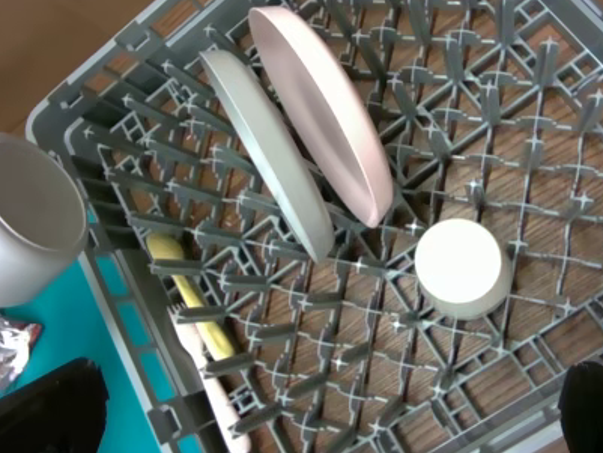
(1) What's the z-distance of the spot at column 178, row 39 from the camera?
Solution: About 509 mm.
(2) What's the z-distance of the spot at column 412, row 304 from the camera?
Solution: About 434 mm.
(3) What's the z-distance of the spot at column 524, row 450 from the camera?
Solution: About 312 mm.
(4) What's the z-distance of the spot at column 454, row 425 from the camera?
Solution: About 403 mm.
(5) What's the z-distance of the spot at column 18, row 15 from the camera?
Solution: About 532 mm.
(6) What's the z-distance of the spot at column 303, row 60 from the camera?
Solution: About 286 mm.
